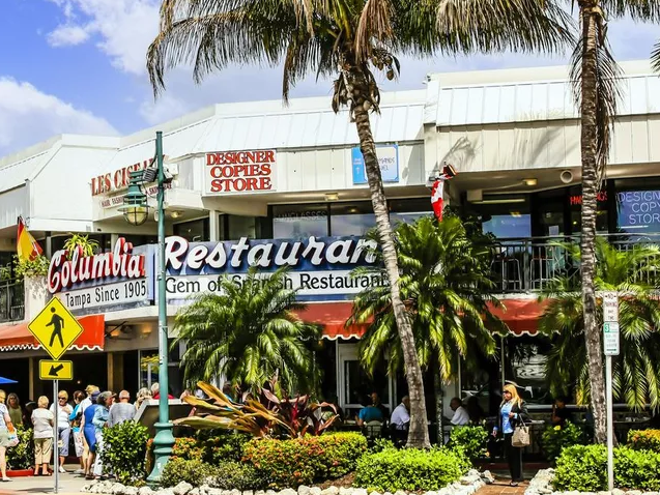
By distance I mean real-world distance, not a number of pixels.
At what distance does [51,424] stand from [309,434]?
7018mm

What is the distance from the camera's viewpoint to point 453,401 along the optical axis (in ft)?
71.7

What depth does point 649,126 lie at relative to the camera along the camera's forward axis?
22645mm

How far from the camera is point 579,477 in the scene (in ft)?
53.2

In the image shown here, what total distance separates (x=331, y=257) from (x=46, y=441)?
677cm

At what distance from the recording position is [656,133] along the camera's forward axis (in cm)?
2258

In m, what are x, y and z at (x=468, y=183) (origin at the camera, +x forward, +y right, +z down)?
(25.02, 2.94, -1.35)

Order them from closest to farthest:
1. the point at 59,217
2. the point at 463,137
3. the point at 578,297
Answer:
the point at 578,297
the point at 463,137
the point at 59,217

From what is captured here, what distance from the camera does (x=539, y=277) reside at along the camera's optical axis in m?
22.9

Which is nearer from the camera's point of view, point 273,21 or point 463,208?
point 273,21

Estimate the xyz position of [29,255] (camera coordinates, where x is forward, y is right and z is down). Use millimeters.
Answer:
(29274, -7418, 191)

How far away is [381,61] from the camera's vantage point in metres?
19.9

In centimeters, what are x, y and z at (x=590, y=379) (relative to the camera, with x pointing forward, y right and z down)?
(1796, 396, 201)

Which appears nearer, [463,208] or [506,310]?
[506,310]

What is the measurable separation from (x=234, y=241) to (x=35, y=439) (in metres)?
5.57

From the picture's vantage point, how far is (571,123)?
22.9m

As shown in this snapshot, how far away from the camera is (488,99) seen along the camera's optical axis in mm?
24388

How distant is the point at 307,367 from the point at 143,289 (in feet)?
16.5

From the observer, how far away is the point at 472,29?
17.6 metres

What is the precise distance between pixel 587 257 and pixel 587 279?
33 centimetres

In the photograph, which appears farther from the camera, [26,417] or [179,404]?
[26,417]

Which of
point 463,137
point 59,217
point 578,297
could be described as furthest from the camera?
point 59,217

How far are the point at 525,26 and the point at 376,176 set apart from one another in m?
3.58
